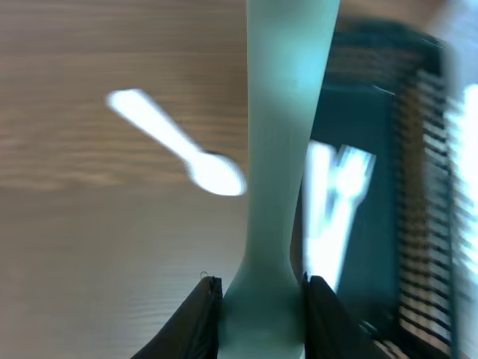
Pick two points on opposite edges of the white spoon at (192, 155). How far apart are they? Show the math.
Physical span ≈ 17.3 cm
Opposite edges: (111, 93), (241, 193)
Apparent span = sqrt((241 - 111)^2 + (193 - 93)^2) = 164 px
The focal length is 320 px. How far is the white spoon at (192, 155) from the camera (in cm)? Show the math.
Distance from the camera = focal length * physical span / apparent span = 320 * 17.3 / 164 = 33.8 cm
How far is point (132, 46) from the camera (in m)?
0.345
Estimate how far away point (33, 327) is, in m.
0.311
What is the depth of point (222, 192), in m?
0.334
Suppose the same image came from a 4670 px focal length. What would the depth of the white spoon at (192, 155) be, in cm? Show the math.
Distance from the camera = focal length * physical span / apparent span = 4670 * 17.3 / 164 = 492.6 cm
